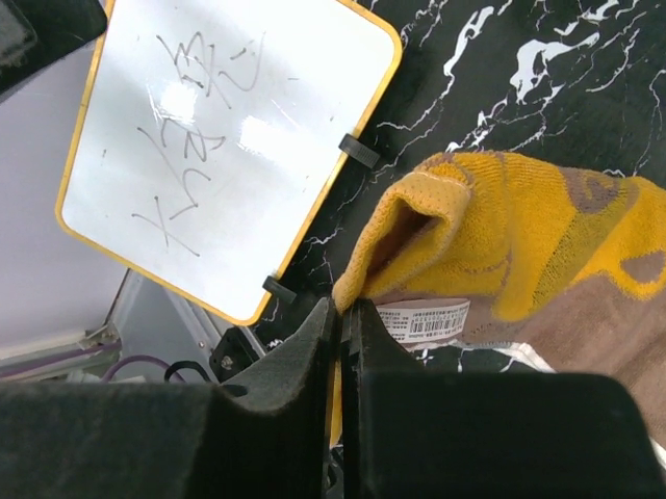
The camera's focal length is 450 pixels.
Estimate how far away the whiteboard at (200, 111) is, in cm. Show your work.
Physical size ≈ 20.8 cm
Opposite edges: (96, 54), (331, 183)
Size in the image = √((331 - 96)² + (183 - 54)²) = 268 px
Distance from the camera = focal length × physical size / size in the image = 450 × 20.8 / 268 = 34.9 cm
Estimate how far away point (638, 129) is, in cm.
26.0
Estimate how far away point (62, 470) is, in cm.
3.0
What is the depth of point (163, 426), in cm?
3.1
